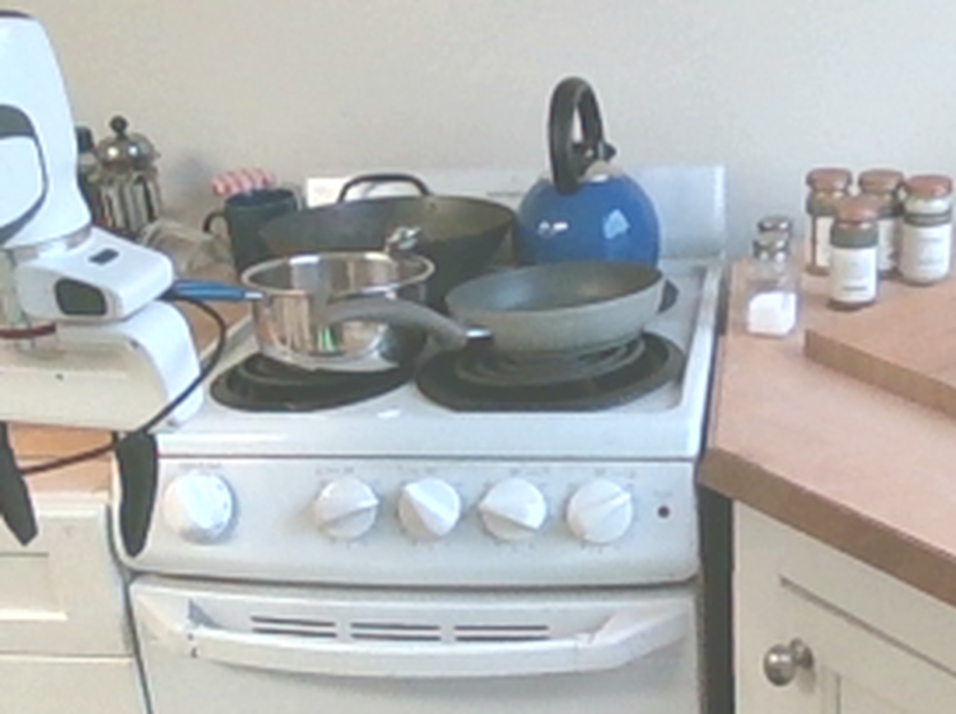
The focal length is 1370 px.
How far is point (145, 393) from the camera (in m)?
0.84
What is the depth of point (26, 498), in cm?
93.0
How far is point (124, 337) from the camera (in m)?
0.81
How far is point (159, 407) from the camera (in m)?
0.83
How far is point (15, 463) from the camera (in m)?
0.92
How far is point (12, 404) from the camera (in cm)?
87.1
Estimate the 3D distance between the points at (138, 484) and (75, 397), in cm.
7.2
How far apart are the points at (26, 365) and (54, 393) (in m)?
0.02
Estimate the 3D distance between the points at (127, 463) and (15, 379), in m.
0.09
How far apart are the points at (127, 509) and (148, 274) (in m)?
0.16
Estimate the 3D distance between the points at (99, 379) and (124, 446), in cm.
5.0
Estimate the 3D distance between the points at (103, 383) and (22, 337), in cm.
5.4
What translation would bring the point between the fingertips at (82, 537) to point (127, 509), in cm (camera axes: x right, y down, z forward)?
4.2, -2.2, -3.8
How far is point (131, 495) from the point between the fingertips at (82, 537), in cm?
7.1
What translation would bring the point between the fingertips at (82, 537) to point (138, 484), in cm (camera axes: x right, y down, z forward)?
4.9, -3.8, -4.1
